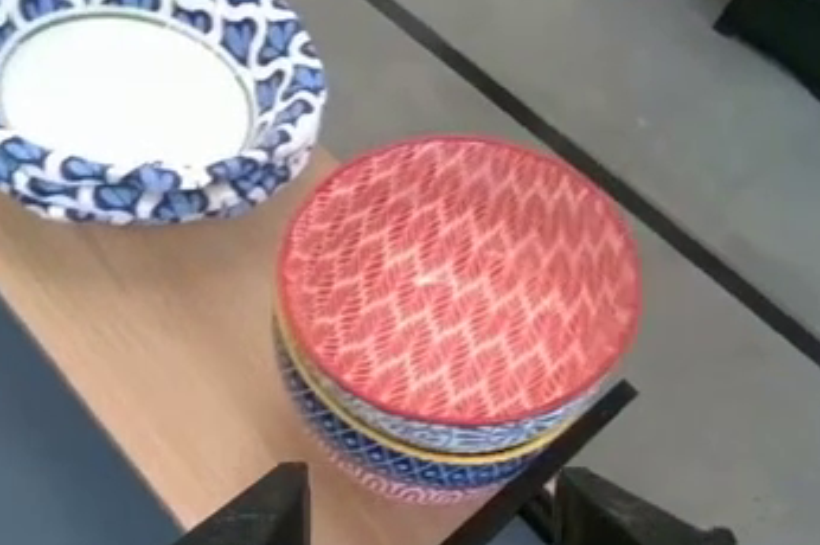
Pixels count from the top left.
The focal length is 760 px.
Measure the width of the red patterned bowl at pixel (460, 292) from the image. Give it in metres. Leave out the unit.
0.119
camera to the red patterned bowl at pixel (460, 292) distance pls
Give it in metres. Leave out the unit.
0.265
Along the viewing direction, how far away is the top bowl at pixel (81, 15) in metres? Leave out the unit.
0.420
